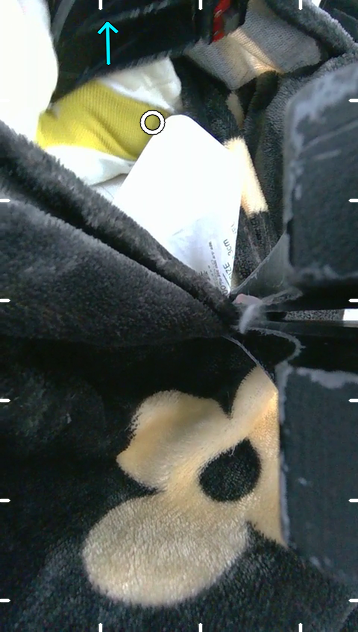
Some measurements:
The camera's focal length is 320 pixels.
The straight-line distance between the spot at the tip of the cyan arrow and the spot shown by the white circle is 42 mm.
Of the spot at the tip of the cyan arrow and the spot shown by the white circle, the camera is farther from the spot shown by the white circle.
